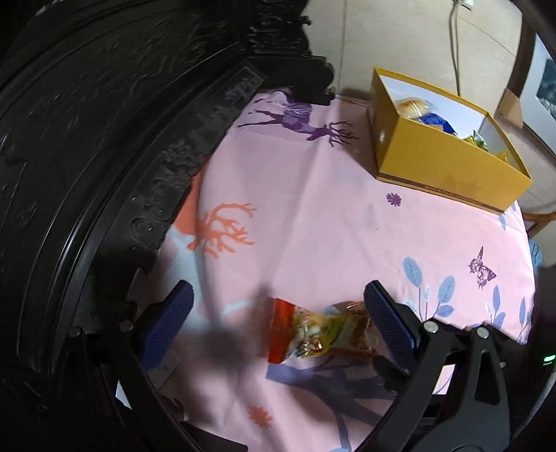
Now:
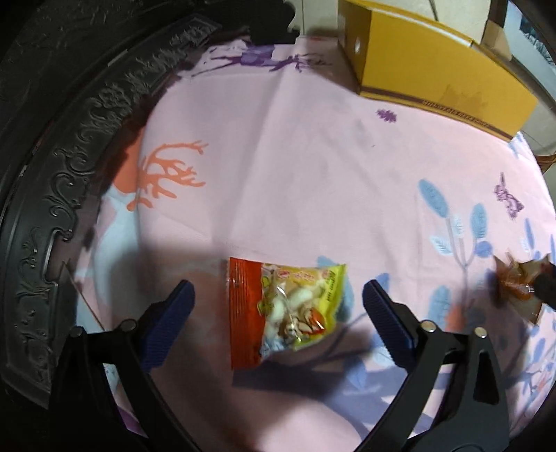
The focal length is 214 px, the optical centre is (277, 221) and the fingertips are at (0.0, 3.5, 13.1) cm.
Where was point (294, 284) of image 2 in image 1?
[312, 322]
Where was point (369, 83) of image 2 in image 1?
[385, 172]
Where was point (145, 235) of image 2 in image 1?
[211, 279]
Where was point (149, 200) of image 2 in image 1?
[215, 252]
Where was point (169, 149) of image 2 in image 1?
[226, 208]
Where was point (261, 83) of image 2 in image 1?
[299, 154]
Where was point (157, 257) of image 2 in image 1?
[221, 296]
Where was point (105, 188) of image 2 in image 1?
[168, 228]
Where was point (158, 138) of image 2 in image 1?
[216, 195]
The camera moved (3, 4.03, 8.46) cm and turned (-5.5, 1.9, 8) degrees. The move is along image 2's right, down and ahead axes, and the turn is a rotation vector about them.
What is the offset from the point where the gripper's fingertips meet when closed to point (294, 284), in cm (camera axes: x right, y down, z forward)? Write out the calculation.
Same point in image 1: (312, 322)
Lens distortion: too large to triangulate
Depth ≈ 11.5 cm
Right of the camera = (x - centre x) * depth / focal length = (294 - 277) * 11.5 / 214 = 0.9 cm
Down from the camera = (y - centre y) * depth / focal length = (284 - 221) * 11.5 / 214 = 3.4 cm
Offset = (right, down, depth) - fingertips = (0.9, 3.4, 11.5) - (0.0, 3.5, 13.1) = (0.9, -0.1, -1.6) cm
Would closing now pinch that exact spot? yes
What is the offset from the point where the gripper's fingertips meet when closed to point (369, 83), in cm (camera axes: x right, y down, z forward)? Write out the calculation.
Same point in image 1: (385, 172)
Lens distortion: too large to triangulate
Depth ≈ 19.6 cm
Right of the camera ≈ 10.8 cm
Down from the camera ≈ -16.1 cm
Offset = (right, down, depth) - fingertips = (10.8, -16.1, 19.6) - (0.0, 3.5, 13.1) = (10.8, -19.6, 6.5) cm
Would closing now pinch that exact spot? no
